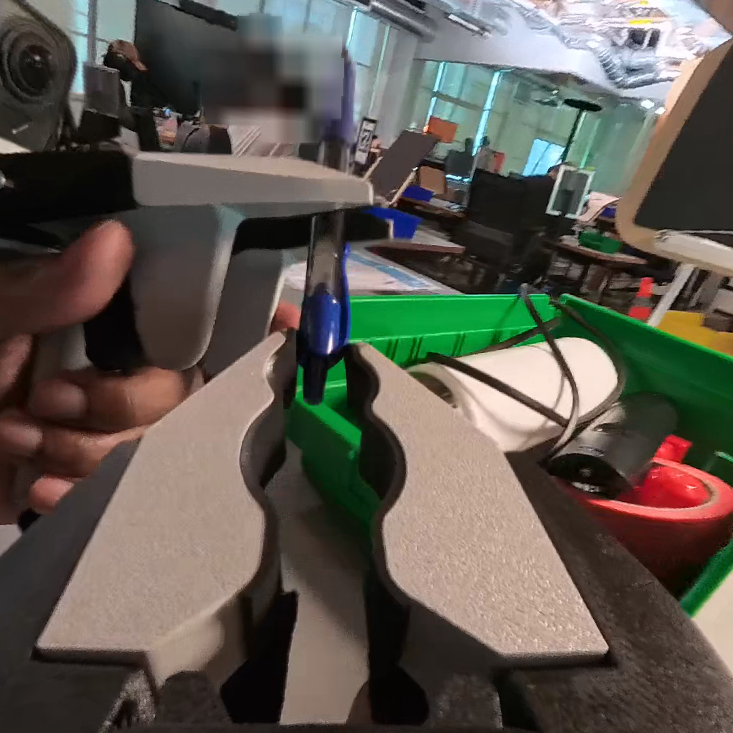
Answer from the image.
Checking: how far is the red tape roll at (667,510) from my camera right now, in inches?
11.0 inches from the camera.
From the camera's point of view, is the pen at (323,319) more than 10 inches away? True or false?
false
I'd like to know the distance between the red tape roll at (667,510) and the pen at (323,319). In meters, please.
Best guess: 0.227 meters.
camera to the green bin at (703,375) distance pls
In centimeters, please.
Looks like 41.8 centimeters.
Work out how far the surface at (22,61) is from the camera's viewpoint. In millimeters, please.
Approximately 203 millimeters.
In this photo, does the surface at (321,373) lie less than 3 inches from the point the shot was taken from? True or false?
false
